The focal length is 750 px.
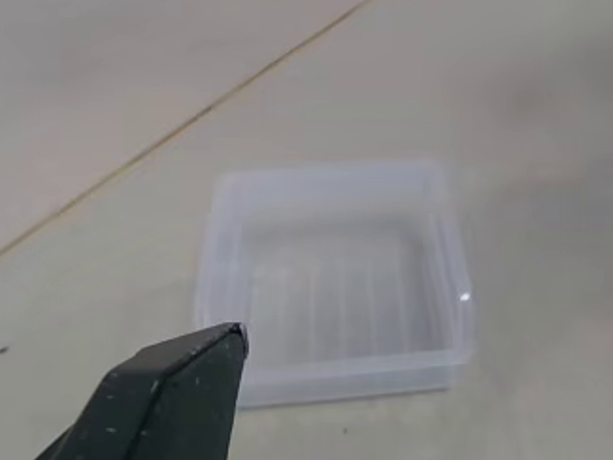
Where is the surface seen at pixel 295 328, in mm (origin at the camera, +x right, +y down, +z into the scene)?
(-4, 41, 305)

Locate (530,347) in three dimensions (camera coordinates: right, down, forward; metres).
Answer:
(0.088, 0.046, 0.281)

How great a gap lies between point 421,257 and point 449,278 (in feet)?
0.095

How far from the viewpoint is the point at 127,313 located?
320 millimetres

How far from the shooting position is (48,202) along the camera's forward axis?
0.397m

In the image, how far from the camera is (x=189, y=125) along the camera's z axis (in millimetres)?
455

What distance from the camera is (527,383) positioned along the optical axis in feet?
0.873

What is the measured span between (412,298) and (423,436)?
0.070m

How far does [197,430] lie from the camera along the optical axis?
0.083 m

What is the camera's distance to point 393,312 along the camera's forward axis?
0.995ft

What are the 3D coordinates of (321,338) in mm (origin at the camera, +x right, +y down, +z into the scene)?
(6, 44, 299)

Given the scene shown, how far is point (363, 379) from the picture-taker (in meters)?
0.264

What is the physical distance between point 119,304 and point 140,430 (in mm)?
264

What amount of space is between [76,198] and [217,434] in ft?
1.065

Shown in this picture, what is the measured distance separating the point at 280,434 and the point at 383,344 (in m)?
0.057

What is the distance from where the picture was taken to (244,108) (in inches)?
18.28

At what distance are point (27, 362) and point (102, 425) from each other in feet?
0.824

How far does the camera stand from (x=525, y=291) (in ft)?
1.005

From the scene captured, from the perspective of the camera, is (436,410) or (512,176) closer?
(436,410)

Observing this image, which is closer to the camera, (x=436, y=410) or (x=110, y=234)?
(x=436, y=410)
